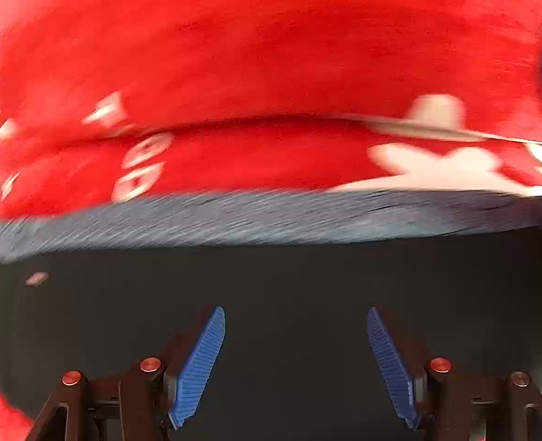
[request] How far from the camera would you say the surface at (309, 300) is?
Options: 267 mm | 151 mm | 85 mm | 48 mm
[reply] 151 mm
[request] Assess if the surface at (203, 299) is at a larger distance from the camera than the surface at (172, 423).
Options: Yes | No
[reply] Yes
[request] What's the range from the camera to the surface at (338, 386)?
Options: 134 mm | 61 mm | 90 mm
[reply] 134 mm
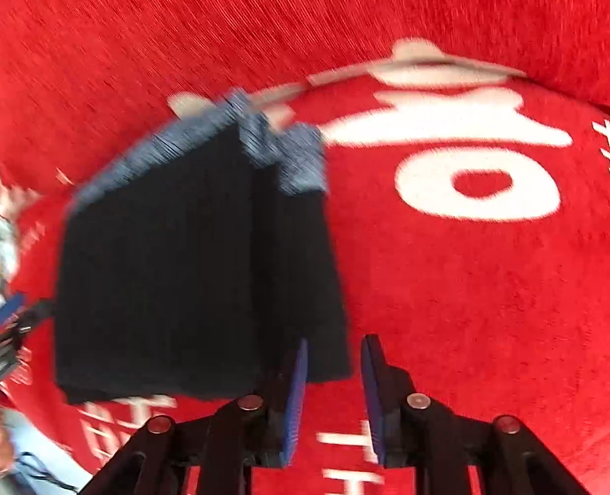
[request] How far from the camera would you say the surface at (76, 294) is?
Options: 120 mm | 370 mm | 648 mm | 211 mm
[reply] 211 mm
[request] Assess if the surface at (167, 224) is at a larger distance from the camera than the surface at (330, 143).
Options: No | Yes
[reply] No
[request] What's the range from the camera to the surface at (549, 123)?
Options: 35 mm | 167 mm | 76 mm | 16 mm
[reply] 167 mm
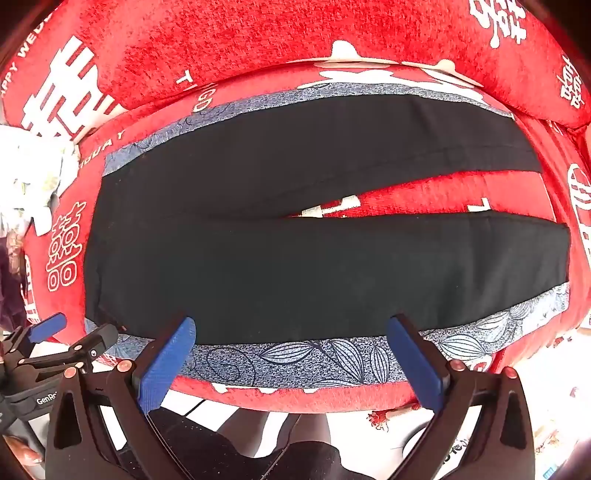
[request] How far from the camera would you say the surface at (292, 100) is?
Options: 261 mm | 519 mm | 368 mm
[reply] 261 mm
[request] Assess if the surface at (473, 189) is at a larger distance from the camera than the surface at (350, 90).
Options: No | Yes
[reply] No
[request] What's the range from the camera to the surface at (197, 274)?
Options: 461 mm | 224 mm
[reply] 224 mm
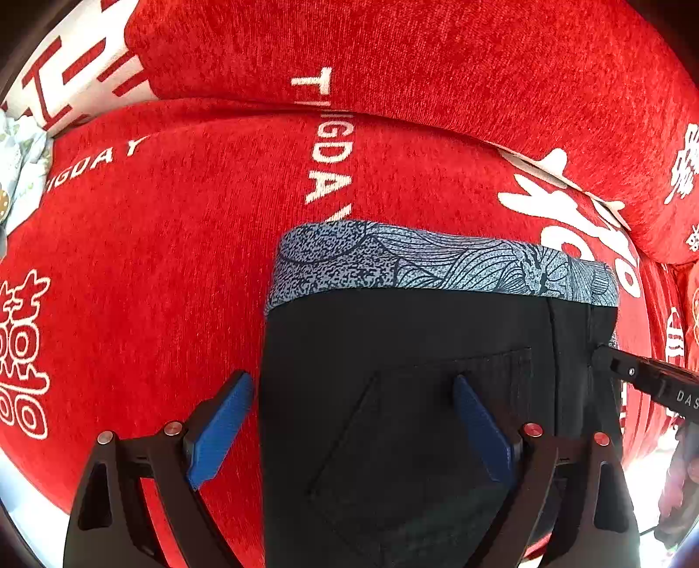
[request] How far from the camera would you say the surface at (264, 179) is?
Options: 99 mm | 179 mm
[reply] 179 mm
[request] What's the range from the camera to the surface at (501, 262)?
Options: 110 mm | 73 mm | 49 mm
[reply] 110 mm
